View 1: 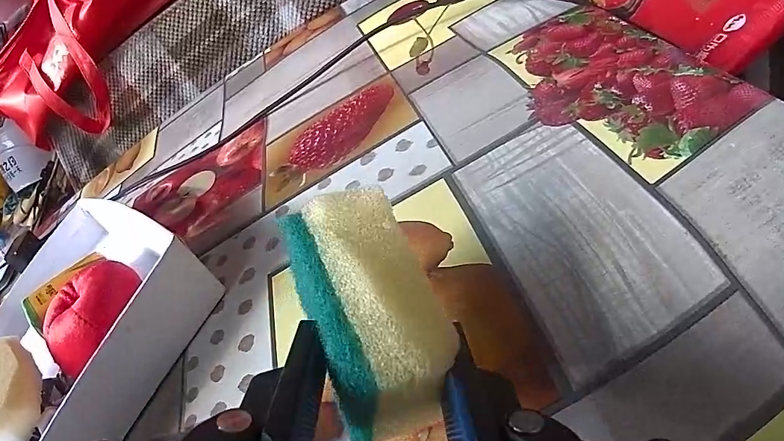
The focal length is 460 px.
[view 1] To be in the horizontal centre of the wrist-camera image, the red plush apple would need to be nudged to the right.
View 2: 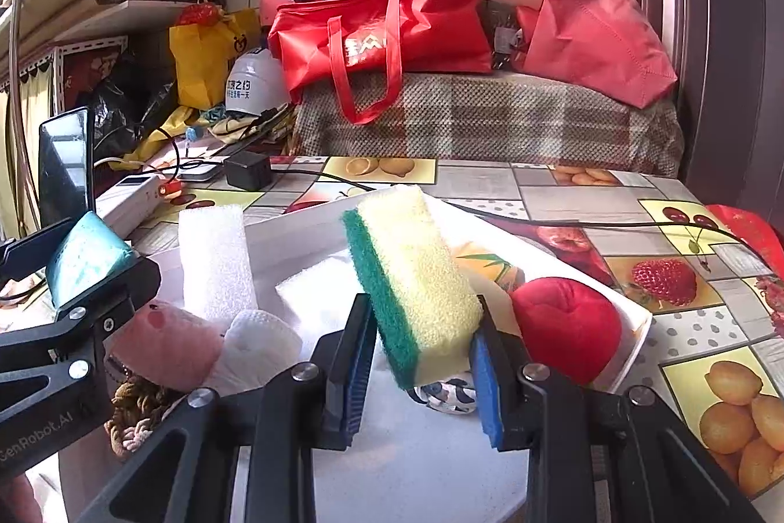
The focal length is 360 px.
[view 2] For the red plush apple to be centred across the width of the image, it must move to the left.
